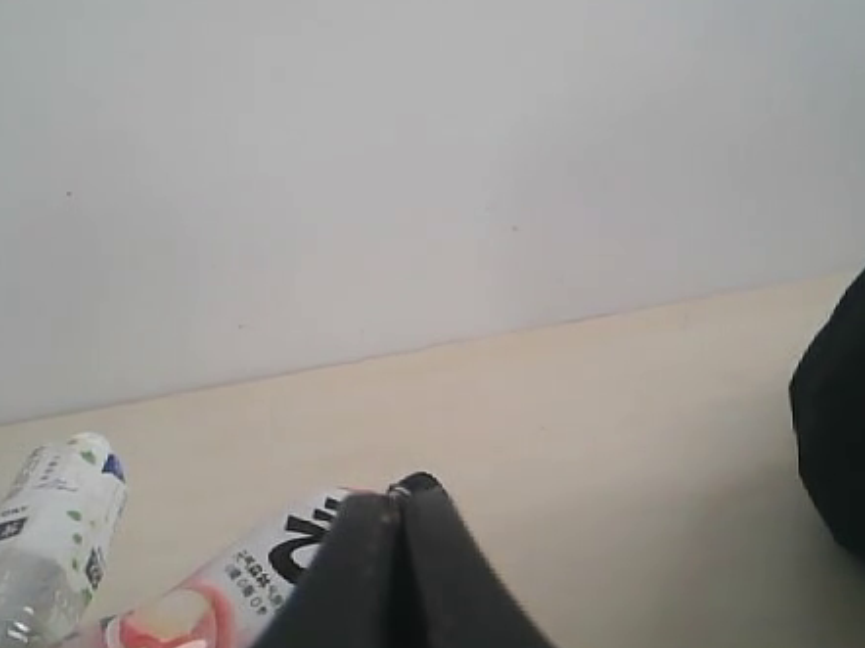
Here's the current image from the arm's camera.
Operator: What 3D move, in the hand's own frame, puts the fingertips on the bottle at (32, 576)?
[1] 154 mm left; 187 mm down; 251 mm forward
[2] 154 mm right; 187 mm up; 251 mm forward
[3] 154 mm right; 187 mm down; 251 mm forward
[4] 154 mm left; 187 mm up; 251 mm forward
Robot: [1]
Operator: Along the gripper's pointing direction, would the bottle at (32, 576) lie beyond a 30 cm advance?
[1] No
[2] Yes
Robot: [1]
